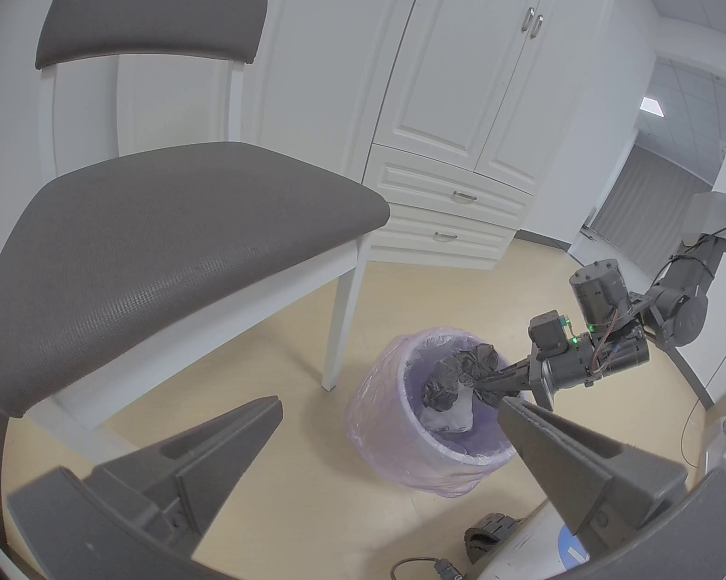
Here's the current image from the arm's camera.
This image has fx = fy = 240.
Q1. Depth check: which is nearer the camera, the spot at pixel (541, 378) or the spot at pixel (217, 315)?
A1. The spot at pixel (217, 315).

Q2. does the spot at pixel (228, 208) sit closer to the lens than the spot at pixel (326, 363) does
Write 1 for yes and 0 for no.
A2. 1

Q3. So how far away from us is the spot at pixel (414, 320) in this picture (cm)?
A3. Approx. 76.9 cm.

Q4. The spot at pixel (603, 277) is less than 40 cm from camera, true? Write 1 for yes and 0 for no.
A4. 1

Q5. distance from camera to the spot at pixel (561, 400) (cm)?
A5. Approx. 59.4 cm.

